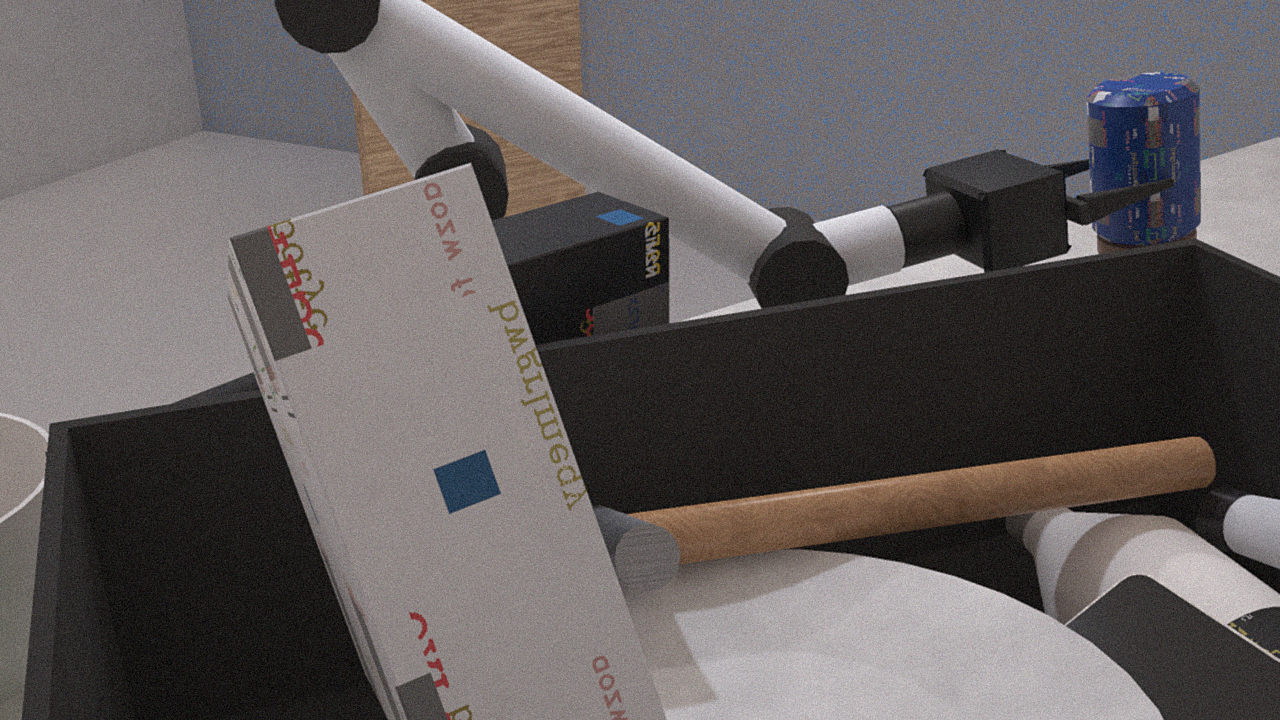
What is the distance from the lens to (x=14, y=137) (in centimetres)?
382.2

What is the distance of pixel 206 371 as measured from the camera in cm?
275.5

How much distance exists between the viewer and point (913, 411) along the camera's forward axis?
0.706 metres

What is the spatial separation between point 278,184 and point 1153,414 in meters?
3.485

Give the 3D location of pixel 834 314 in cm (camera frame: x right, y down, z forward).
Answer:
(9.9, -2.3, 66.2)

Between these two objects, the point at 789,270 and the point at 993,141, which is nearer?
the point at 789,270

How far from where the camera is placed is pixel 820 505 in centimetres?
58.2

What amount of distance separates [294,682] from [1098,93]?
63.2 centimetres

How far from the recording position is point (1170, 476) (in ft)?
2.033

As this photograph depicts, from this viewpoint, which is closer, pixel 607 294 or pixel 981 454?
pixel 607 294

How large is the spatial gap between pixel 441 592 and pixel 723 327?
34.9 centimetres

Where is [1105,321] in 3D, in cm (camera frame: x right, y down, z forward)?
(25.9, -2.1, 72.8)

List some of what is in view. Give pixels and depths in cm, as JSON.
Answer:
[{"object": "jar", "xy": [1146, 150], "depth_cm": 86.2}, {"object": "box", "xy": [435, 460], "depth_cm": 31.3}]

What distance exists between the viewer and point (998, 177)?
851 mm

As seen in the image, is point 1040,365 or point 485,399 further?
point 1040,365

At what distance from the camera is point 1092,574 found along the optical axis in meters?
0.606

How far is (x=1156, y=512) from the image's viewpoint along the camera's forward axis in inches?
31.01

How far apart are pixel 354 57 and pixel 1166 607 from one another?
53.7 centimetres
